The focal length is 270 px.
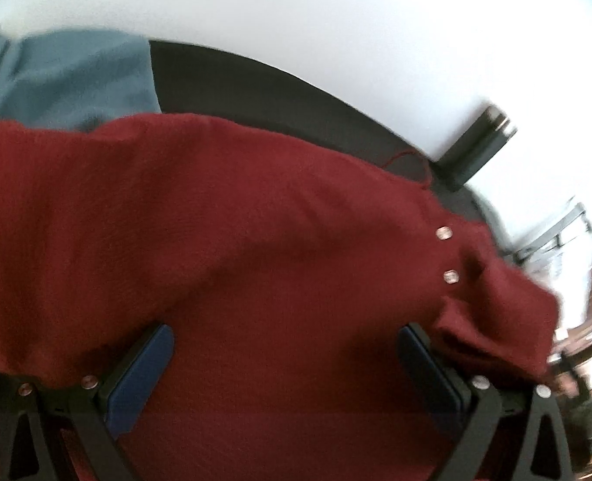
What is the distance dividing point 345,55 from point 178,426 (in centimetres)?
42.6

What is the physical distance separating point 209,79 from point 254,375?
0.300 metres

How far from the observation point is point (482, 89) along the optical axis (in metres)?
0.319

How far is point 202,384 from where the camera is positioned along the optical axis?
0.096 meters

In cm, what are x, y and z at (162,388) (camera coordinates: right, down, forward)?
(-5.6, 6.3, 8.9)

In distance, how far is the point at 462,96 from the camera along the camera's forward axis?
0.338 meters

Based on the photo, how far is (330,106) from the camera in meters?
0.340

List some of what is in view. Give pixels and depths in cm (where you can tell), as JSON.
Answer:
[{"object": "teal cloth", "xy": [50, 79]}, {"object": "dark red knitted garment", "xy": [245, 254], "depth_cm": 12.9}]

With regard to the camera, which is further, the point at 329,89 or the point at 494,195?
the point at 494,195

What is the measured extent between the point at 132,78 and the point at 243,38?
0.203 meters

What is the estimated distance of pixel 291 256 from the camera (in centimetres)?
14.4

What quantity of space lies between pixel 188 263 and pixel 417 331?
100 millimetres

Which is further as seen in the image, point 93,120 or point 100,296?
point 93,120

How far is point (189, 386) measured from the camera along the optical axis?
9.4 cm

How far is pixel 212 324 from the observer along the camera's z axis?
0.112 m

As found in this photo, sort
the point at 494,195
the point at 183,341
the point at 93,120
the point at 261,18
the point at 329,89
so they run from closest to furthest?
the point at 183,341 → the point at 93,120 → the point at 261,18 → the point at 329,89 → the point at 494,195

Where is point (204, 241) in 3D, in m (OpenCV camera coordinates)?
(-0.043, 0.000, 0.118)

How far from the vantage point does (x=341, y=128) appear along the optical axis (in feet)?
1.066
